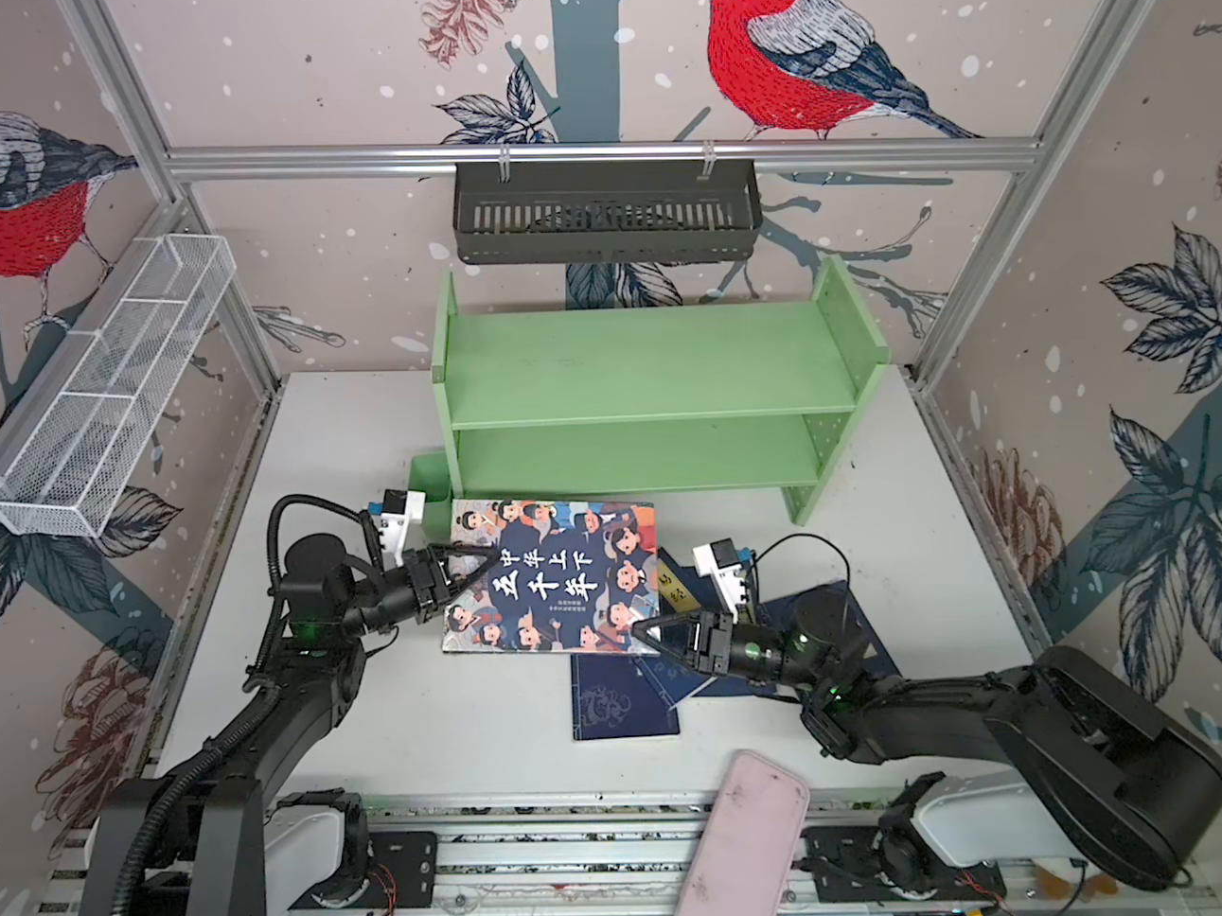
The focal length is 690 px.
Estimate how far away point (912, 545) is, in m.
1.008
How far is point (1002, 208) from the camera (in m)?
0.998
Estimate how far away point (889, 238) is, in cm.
107.1
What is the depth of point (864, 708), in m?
0.636
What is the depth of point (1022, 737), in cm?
45.6
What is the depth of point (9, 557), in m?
0.706
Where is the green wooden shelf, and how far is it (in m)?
(662, 398), 0.818 m
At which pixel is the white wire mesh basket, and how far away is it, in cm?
(67, 478), 70.7 cm
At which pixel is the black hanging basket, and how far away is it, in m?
(506, 213), 0.950 m
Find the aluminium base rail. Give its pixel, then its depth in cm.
(524, 880), 74.7 cm
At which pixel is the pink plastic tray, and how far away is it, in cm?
(741, 875), 71.7 cm
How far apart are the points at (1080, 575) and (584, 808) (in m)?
0.701
